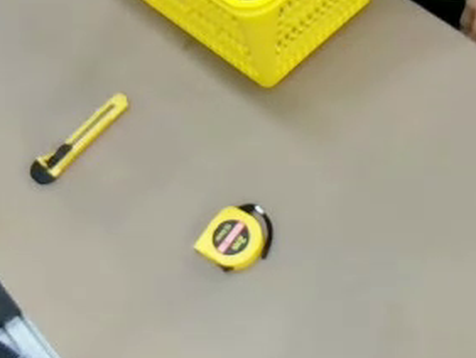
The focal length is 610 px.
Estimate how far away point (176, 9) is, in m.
0.691
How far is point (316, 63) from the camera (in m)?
0.714
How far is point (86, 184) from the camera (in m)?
0.672
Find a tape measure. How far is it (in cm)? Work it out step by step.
Pixel: (238, 238)
Edges: (216, 263), (262, 211)
Size in pixels = √((262 − 216)² + (263 − 211)²) = 69 px
Real size ≈ 7.1 cm
Distance from the camera = focal length × real size / size in pixels = 610 × 7.1 / 69 = 62.8 cm
